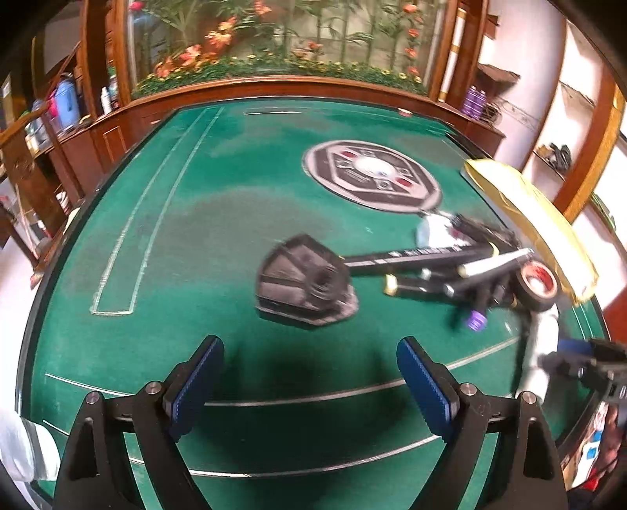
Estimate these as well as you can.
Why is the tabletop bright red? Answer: The tabletop is actually green, with pale lines on it.
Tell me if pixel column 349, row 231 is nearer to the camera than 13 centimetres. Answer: No
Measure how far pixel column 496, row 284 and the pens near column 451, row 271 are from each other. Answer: Roughly 4.3 centimetres
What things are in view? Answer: Green table, black gripper fingers, pile of markers, tape roll, dark angular object, yellow item, plants, shelves
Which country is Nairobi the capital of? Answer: Kenya
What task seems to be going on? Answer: Sorting or picking up cluttered items
